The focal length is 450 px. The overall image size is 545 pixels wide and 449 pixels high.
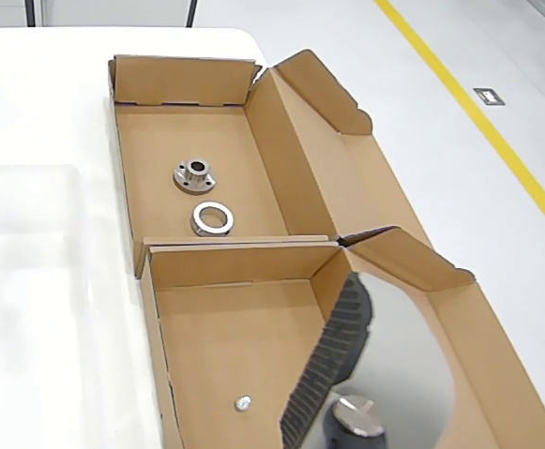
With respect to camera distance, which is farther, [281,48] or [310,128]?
[281,48]

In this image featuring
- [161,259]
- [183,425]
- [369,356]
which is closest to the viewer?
[369,356]

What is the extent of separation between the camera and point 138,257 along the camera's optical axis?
461 mm

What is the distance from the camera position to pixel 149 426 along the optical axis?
0.39 meters

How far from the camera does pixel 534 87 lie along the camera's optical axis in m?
2.77

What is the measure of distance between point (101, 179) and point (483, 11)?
128.53 inches

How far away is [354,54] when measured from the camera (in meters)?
2.50

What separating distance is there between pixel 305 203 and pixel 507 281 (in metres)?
1.44

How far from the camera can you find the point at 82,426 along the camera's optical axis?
14.49 inches

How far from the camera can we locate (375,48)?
259.2 cm

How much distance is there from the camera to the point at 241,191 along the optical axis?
24.54 inches

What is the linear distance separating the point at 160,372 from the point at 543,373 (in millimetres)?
1552

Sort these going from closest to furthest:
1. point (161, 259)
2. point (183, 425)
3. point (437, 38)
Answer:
point (183, 425) < point (161, 259) < point (437, 38)

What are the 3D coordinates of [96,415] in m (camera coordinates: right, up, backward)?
(-0.160, -0.176, -0.378)

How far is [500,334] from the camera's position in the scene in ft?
2.08

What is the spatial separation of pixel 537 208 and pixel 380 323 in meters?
2.25

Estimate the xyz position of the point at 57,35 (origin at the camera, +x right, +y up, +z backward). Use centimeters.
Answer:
(-35.2, 32.0, -72.8)

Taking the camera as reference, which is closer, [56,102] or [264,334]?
[264,334]

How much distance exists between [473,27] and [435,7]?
243mm

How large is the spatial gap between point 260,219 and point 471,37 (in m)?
2.78

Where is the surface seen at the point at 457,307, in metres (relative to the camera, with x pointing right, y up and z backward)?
(0.235, -0.111, -0.665)

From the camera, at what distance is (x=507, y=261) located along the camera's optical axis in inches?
73.44

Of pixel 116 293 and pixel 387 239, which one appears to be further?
pixel 387 239
